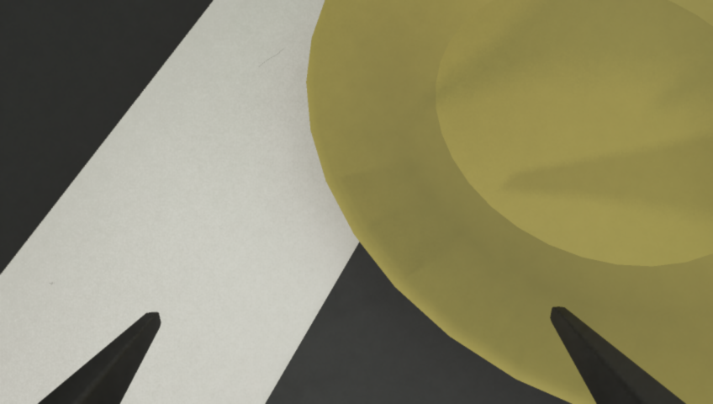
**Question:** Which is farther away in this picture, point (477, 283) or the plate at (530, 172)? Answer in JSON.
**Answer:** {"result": "plate at (530, 172)"}

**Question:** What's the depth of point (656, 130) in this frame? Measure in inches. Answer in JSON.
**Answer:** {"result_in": 6.6}

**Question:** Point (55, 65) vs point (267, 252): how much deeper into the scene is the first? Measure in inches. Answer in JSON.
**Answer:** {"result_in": 11.9}

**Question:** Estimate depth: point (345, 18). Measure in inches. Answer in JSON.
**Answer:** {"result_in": 6.8}

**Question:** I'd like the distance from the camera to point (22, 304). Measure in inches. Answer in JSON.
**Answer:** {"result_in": 6.0}

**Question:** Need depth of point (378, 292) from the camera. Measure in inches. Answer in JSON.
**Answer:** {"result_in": 5.9}

